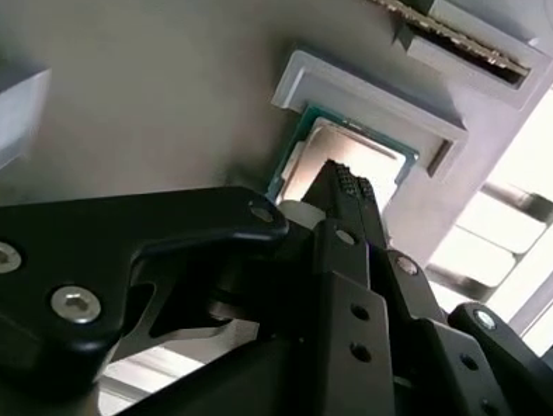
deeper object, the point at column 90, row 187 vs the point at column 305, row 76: point at column 90, row 187
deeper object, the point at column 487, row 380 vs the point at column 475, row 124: point at column 475, row 124
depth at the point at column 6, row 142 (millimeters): 172
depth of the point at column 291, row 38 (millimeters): 166
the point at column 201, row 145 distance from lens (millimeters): 184
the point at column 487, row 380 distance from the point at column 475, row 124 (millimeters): 103
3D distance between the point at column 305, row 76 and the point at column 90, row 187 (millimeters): 86
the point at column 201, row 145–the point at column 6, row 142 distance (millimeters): 59
